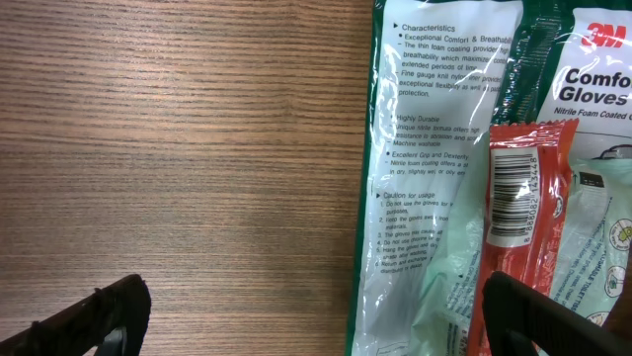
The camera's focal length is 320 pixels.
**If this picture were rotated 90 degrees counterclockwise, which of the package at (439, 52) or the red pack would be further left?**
the package

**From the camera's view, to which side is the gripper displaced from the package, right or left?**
left

